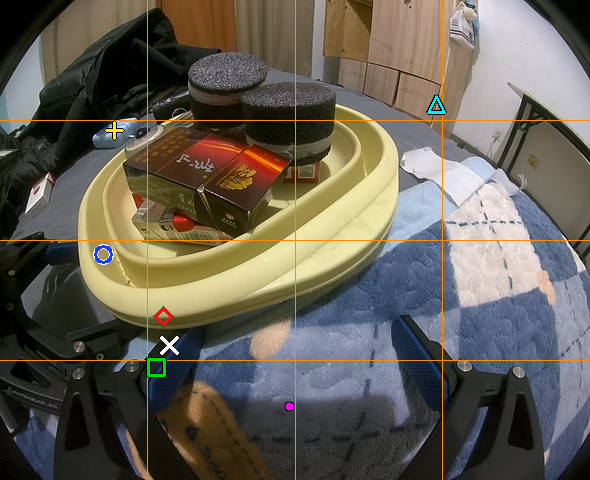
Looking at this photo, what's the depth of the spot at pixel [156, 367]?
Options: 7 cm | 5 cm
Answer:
7 cm
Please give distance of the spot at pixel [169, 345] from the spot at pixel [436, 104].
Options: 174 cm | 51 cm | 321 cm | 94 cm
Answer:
174 cm
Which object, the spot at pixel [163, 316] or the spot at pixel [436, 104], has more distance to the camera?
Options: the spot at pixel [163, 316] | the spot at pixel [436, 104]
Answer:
the spot at pixel [436, 104]
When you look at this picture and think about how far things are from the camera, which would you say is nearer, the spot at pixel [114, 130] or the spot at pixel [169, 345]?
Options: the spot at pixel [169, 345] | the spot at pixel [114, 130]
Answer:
the spot at pixel [169, 345]
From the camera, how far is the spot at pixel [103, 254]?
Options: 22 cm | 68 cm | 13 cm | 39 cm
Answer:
13 cm
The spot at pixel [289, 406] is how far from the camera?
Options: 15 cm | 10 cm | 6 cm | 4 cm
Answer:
10 cm
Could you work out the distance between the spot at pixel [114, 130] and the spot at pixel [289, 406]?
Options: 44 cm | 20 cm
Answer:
44 cm
